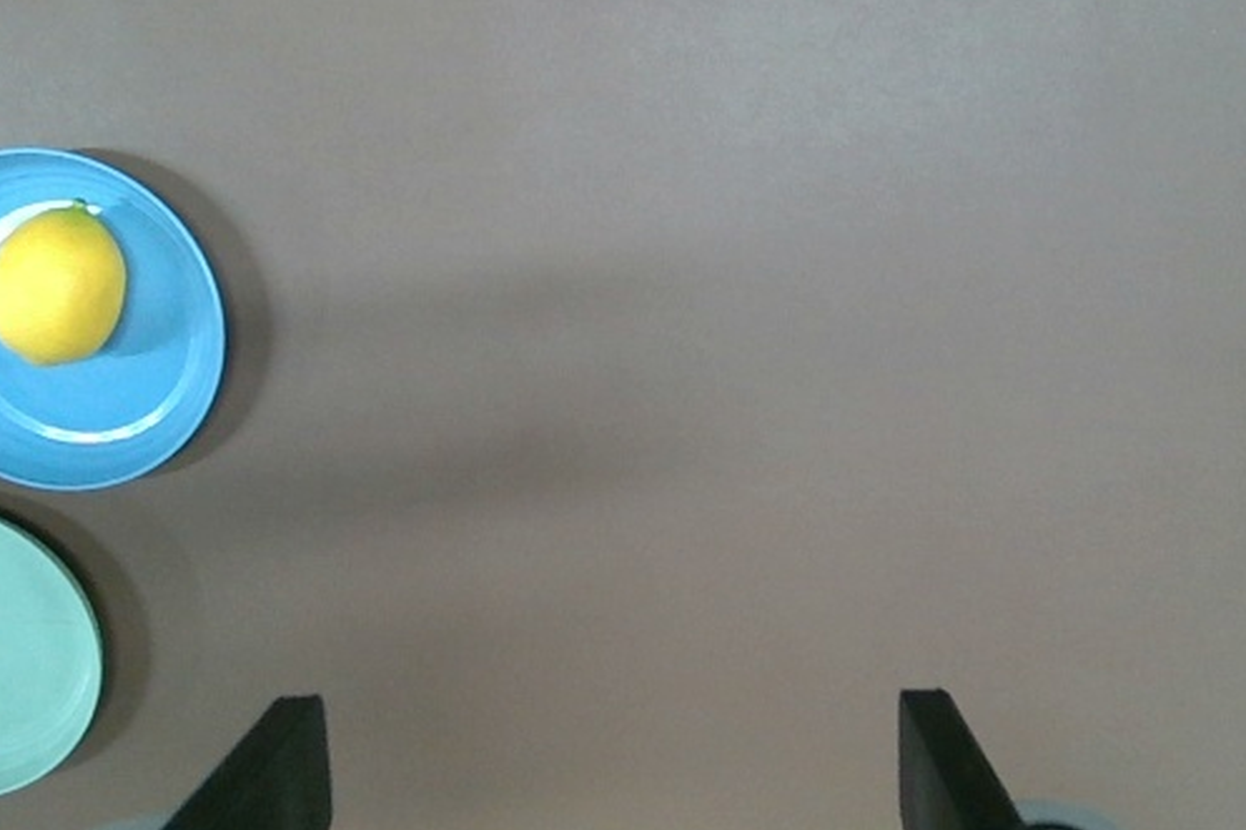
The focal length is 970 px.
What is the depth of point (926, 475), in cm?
59.5
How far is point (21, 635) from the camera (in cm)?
59.6
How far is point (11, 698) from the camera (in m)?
0.603
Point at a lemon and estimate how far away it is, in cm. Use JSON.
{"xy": [56, 287], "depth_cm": 50.8}
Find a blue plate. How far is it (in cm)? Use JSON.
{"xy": [154, 404], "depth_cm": 57.5}
